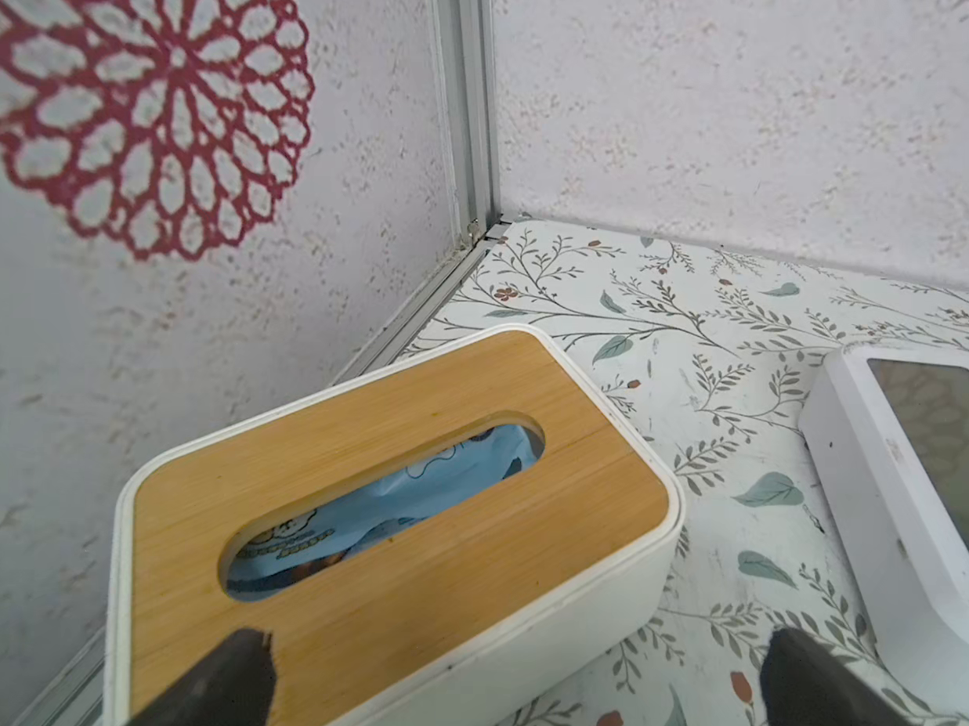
The side of the gripper that the tissue box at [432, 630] is on is the left.
The remaining forward travel before the fingers are even with the tissue box is 39 millimetres.
